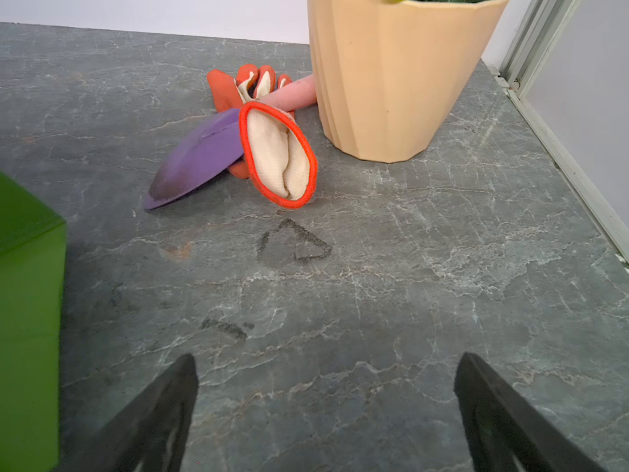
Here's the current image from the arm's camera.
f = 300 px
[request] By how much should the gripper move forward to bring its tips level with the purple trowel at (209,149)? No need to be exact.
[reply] 15 cm.
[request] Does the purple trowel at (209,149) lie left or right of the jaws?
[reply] Left.
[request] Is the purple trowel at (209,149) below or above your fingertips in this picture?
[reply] Above.
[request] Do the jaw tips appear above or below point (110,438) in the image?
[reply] Above.
